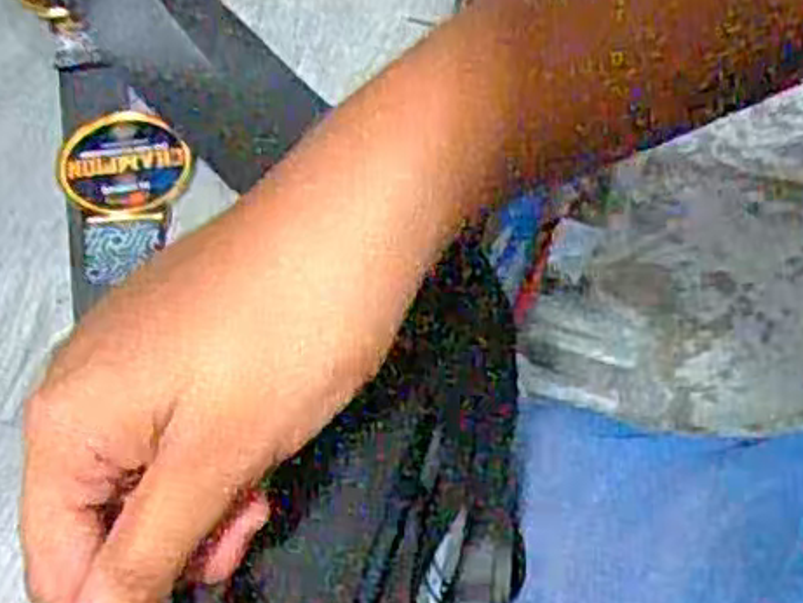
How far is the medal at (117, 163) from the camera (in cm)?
39.7
